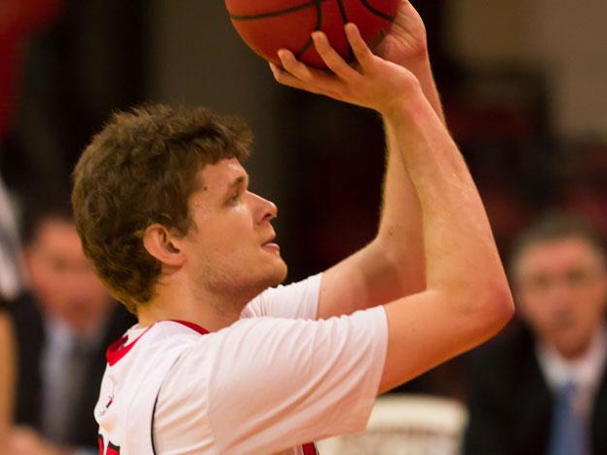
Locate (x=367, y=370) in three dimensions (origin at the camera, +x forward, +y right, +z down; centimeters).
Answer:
(563, 13, 30)

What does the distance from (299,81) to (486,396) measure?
6480 mm

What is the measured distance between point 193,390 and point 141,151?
0.64 m

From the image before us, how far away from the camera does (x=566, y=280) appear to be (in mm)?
12223

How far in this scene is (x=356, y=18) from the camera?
5895 mm

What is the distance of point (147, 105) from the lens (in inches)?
259

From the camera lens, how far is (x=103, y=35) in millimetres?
19667

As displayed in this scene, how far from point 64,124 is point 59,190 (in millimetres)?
2676

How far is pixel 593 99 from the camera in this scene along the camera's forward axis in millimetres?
20305

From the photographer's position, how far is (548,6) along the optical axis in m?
20.9

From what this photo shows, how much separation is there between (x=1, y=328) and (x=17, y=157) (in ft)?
19.7

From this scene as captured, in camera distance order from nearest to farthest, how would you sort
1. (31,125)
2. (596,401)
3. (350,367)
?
(350,367)
(596,401)
(31,125)

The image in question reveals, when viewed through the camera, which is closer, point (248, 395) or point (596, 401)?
point (248, 395)

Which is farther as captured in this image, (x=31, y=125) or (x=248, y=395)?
(x=31, y=125)

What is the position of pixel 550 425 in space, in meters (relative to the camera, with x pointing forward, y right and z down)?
(12.02, 1.09, 0.87)

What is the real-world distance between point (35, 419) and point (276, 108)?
6.57 meters

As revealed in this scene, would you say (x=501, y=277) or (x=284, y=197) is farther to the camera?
(x=284, y=197)

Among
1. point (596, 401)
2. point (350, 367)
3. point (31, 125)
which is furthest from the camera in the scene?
point (31, 125)

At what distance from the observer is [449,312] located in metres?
5.59

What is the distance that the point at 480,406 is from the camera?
12175 millimetres

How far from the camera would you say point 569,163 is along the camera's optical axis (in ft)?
59.0

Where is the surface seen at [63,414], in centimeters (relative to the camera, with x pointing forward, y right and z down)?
(1357, -120, 93)

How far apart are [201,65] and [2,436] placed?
7837 millimetres
